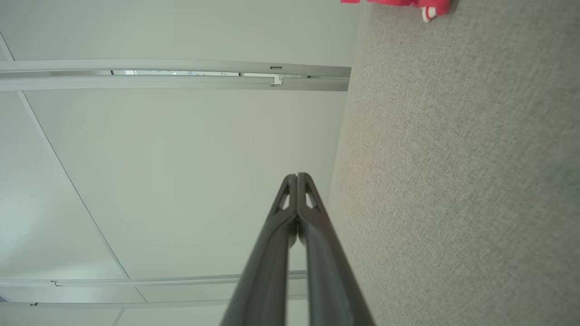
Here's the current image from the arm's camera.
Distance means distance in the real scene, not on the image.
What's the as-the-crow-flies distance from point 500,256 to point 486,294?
2.8 centimetres
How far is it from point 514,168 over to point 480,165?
2.0 centimetres
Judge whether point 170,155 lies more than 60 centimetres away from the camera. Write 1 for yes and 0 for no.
1
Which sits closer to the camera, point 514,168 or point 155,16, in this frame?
point 514,168
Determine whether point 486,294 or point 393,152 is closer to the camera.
point 486,294
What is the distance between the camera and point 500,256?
12.5 centimetres
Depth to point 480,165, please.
13.6 centimetres
